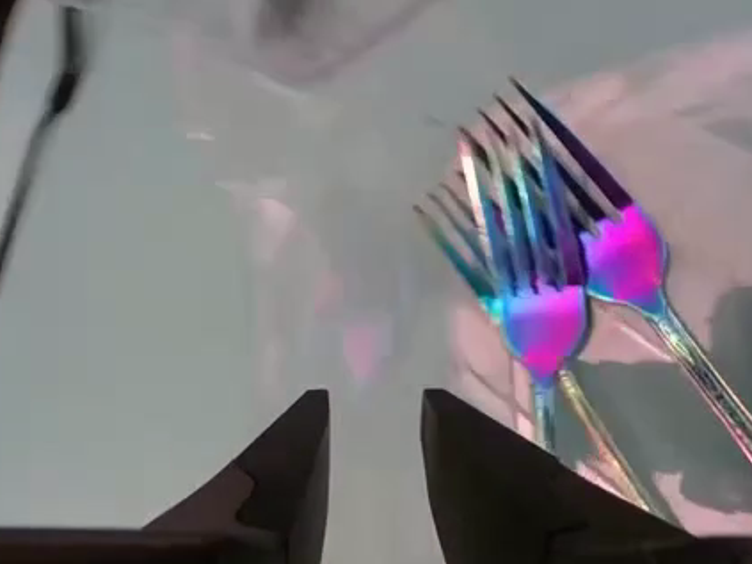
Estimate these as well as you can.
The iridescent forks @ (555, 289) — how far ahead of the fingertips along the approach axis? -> About 5.8 centimeters.
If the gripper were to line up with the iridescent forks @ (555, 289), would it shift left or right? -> Right.
